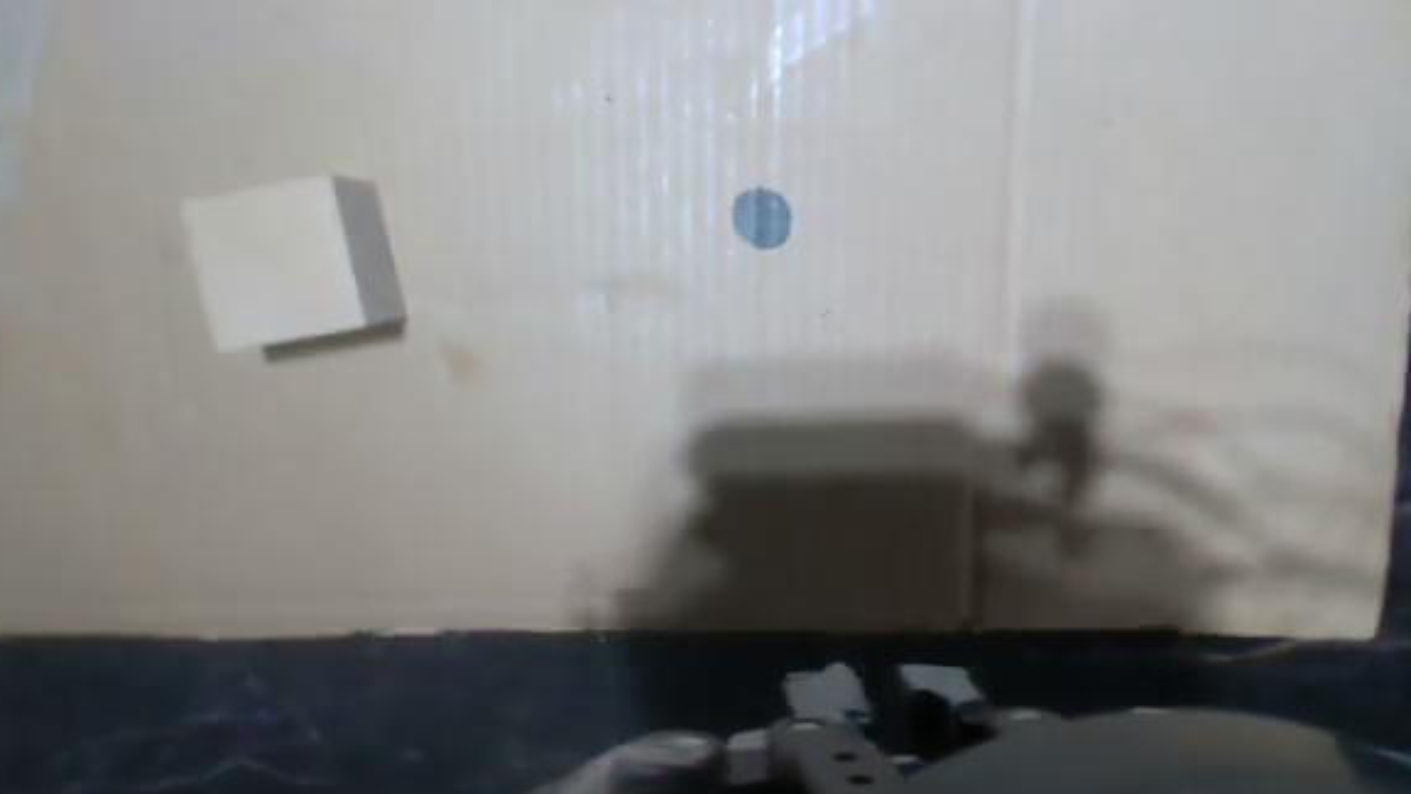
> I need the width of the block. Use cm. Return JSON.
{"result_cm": 6.3}
